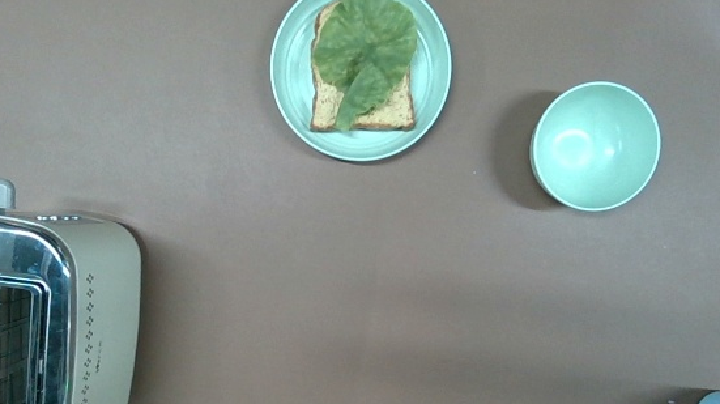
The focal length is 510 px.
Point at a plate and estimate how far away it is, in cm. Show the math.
Location: (358, 145)
Edges: (296, 2), (425, 132)
Size in pixels = √((425 − 296)² + (132 − 2)²) = 183 px
Real size ≈ 20.2 cm
Depth = focal length × real size ÷ size in pixels = 510 × 20.2 ÷ 183 = 56.3 cm
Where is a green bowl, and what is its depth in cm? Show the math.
Location: (593, 151)
Edges: (544, 112), (647, 180)
Size in pixels = √((647 − 544)² + (180 − 112)²) = 123 px
Real size ≈ 13.3 cm
Depth = focal length × real size ÷ size in pixels = 510 × 13.3 ÷ 123 = 55.1 cm
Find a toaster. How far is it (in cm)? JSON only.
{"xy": [49, 281], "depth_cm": 42.9}
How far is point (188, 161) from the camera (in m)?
0.592
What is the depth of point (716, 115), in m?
0.583
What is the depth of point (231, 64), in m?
0.579
